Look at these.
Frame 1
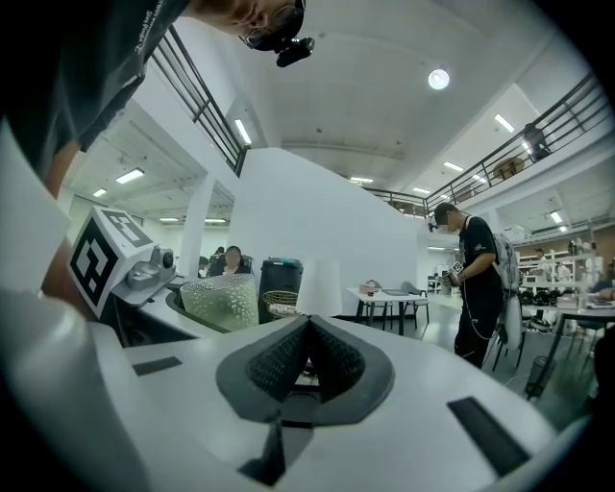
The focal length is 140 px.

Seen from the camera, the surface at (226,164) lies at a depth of 2.37 m.
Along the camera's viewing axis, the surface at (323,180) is 2.84 m out.
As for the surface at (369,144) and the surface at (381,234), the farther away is the surface at (369,144).
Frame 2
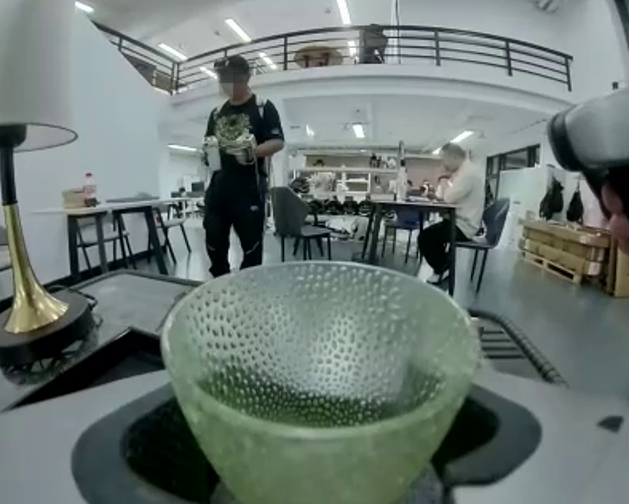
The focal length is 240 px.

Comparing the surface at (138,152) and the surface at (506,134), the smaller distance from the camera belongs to the surface at (138,152).
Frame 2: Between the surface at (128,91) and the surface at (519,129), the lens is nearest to the surface at (128,91).
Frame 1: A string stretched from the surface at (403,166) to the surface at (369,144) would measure 1.83 m.
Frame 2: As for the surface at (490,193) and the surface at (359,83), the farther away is the surface at (490,193).
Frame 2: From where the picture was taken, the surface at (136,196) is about 2.34 m away.
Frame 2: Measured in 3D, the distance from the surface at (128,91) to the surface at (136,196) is 1.20 m.
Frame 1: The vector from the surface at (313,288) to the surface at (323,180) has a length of 2.84 m.
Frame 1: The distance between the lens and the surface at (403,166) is 5.34 m.
